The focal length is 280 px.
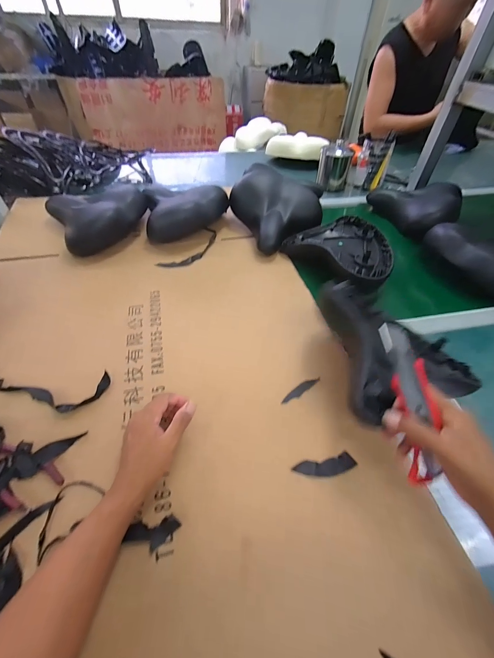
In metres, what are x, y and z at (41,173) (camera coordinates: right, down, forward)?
(-0.650, -0.493, 0.881)

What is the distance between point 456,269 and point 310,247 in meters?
0.333

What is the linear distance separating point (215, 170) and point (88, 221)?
2.202ft

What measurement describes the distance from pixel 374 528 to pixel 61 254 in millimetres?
818

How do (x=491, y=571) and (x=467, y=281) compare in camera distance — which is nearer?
(x=491, y=571)

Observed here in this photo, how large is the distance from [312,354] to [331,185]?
2.571 ft

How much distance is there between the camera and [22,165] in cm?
86.4

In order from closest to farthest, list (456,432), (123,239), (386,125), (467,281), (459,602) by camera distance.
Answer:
(456,432) → (459,602) → (467,281) → (123,239) → (386,125)

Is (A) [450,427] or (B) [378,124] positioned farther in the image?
(B) [378,124]

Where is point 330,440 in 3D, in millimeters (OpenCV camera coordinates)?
(115, 154, 385)

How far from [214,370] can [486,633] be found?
1.346 ft

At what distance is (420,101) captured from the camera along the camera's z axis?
4.475ft

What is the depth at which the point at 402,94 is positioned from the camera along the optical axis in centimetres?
140.0

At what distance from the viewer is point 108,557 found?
0.273 meters

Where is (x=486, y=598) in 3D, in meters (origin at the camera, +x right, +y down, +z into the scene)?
(0.247, 0.277, 0.287)

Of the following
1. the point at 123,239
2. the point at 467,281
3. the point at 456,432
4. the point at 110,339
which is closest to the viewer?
the point at 456,432

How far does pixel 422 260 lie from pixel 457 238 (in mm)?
87

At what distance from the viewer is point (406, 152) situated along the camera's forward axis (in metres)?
1.172

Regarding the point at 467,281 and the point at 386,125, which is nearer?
the point at 467,281

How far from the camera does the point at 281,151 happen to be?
3.723 ft

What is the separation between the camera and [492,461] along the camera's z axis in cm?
24.8

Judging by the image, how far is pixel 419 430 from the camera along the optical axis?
0.912 feet

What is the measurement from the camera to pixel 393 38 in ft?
4.194
